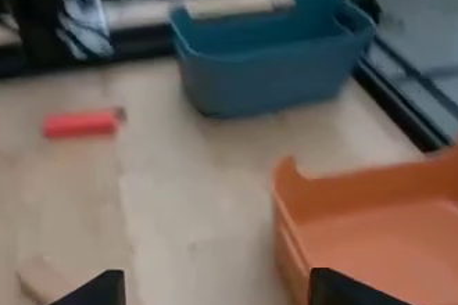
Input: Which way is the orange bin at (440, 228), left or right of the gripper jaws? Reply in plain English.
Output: I'd say right.
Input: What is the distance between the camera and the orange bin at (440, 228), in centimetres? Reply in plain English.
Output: Estimated at 36.9 centimetres.
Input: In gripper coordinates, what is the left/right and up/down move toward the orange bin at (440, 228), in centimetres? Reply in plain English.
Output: Go 20.5 centimetres to the right and 8.9 centimetres down.
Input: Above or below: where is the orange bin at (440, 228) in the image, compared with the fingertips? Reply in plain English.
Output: The orange bin at (440, 228) appears above the fingertips in the image.
